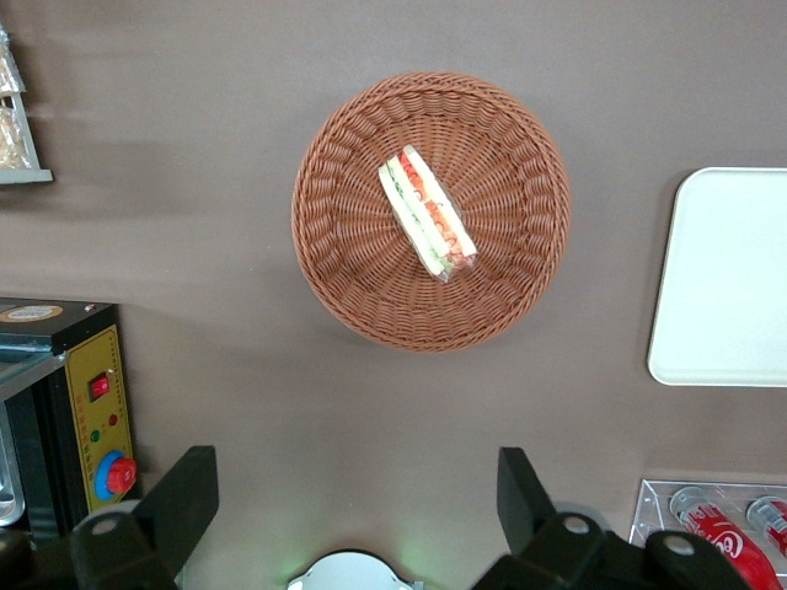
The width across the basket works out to 290 mm.
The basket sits 554 mm from the camera.
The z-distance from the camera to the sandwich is 458 mm.
